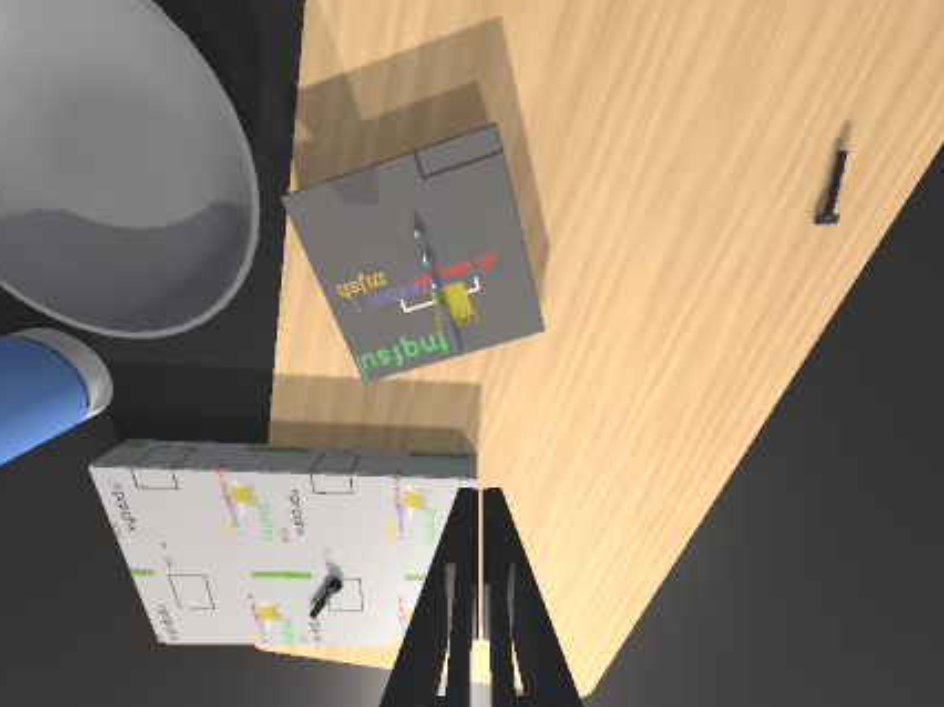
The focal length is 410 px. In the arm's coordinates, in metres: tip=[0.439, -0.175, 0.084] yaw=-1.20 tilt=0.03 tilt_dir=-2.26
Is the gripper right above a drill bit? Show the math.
Drill bit: at (437, 293)
Where the gripper would land: (475, 364)
Gap right in the image ≈ -0.017 m
Gap up in the image ≈ 0.044 m
Image right, in the arm's axes = (cos(yaw), sin(yaw)) = (cos(-1.20), sin(-1.20)) = (0.362, -0.932)
Image up, in the arm's axes = (-sin(yaw), cos(yaw)) = (0.932, 0.362)
Move = gap right × image right + gap up × image up = -0.017 × (0.362, -0.932) + 0.044 × (0.932, 0.362) = (0.035, 0.032) m
Target = tip + move = (0.439, -0.175) + (0.035, 0.032) = (0.474, -0.143) m
Distance to move = √(0.035² + 0.032²) = 0.047 m
Lined up (within 0.02 m)? 0.047 ≥ 0.02, so no
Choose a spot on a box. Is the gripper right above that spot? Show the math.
Box: at (388, 260)
Where the gripper would land: (475, 364)
Gap right in the image ≈ -0.040 m
Gap up in the image ≈ 0.058 m
Image right, in the arm's axes = (cos(yaw), sin(yaw)) = (cos(-1.20), sin(-1.20)) = (0.362, -0.932)
Image up, in the arm's axes = (-sin(yaw), cos(yaw)) = (0.932, 0.362)
Move = gap right × image right + gap up × image up = -0.040 × (0.362, -0.932) + 0.058 × (0.932, 0.362) = (0.040, 0.058) m
Target = tip + move = (0.439, -0.175) + (0.040, 0.058) = (0.479, -0.117) m
Distance to move = √(0.040² + 0.058²) = 0.070 m
Lined up (within 0.02 m)? 0.070 ≥ 0.02, so no
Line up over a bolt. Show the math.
Bolt: at (326, 597)
Where the gripper would land: (475, 364)
Gap right in the image ≈ -0.096 m
Gap up in the image ≈ -0.142 m
Image right, in the arm's axes = (cos(yaw), sin(yaw)) = (cos(-1.20), sin(-1.20)) = (0.362, -0.932)
Image up, in the arm's axes = (-sin(yaw), cos(yaw)) = (0.932, 0.362)
Move = gap right × image right + gap up × image up = -0.096 × (0.362, -0.932) + (-0.142) × (0.932, 0.362) = (-0.167, 0.038) m
Target = tip + move = (0.439, -0.175) + (-0.167, 0.038) = (0.272, -0.137) m
Distance to move = √((-0.167)² + 0.038²) = 0.171 m
Lined up already (within 0.02 m)? 0.171 ≥ 0.02, so no
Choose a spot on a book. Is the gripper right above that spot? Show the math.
Book: at (278, 537)
Where the gripper would land: (475, 364)
Gap right in the image ≈ -0.120 m
Gap up in the image ≈ -0.098 m
Image right, in the arm's axes = (cos(yaw), sin(yaw)) = (cos(-1.20), sin(-1.20)) = (0.362, -0.932)
Image up, in the arm's axes = (-sin(yaw), cos(yaw)) = (0.932, 0.362)
Move = gap right × image right + gap up × image up = -0.120 × (0.362, -0.932) + (-0.098) × (0.932, 0.362) = (-0.135, 0.076) m
Target = tip + move = (0.439, -0.175) + (-0.135, 0.076) = (0.304, -0.099) m
Distance to move = √((-0.135)² + 0.076²) = 0.155 m
Lined up (within 0.02 m)? 0.155 ≥ 0.02, so no
